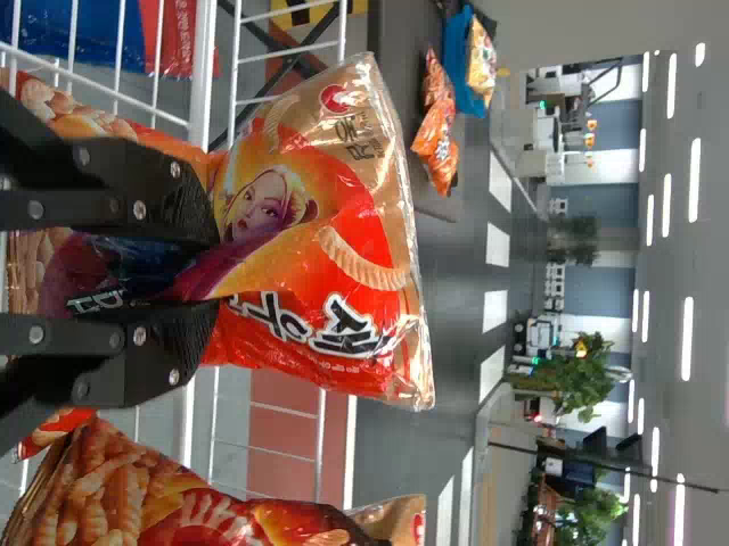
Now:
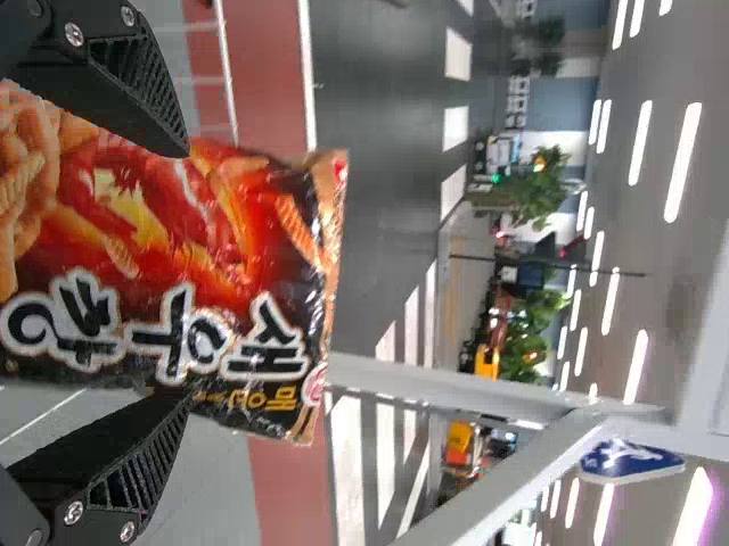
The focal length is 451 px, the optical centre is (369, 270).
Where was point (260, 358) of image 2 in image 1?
moved
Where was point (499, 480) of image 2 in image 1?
out of view
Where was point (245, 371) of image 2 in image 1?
moved
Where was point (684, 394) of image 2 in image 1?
out of view
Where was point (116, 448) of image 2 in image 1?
on the gripper
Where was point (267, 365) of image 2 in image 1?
moved
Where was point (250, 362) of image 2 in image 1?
moved
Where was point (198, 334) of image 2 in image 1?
moved
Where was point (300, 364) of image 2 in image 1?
moved
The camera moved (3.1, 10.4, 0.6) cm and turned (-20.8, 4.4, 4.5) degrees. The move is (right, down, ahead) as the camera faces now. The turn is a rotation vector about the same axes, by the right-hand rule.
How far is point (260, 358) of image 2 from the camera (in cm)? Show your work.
Same point in image 1: it moved, so can't triangulate
Depth by eye ≈ 22.3 cm
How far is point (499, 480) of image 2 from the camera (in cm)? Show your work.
Same point in image 1: out of view, so can't triangulate
Depth by eye ≈ 19.2 cm
